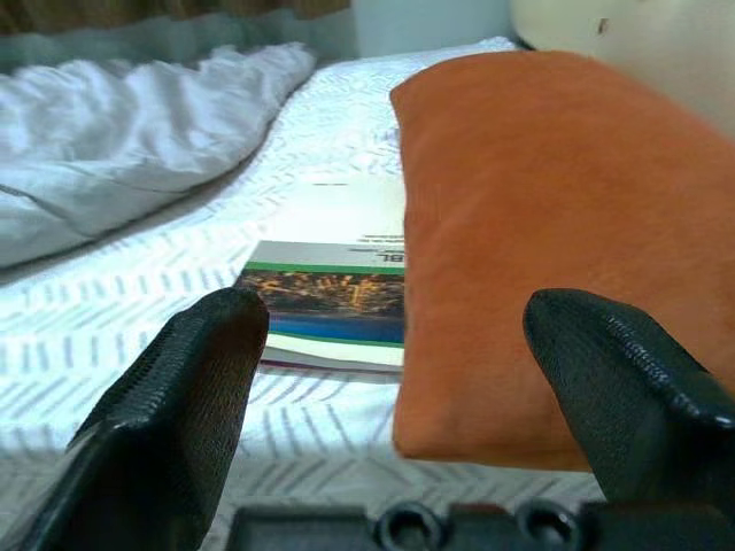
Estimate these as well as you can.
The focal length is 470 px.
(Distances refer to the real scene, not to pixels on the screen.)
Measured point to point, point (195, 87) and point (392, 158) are 47 cm apart.
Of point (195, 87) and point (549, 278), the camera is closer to point (549, 278).
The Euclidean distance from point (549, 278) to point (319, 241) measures 24 cm.
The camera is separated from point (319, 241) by 40 cm.
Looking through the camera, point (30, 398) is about 32 cm away.
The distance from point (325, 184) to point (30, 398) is 33 cm.
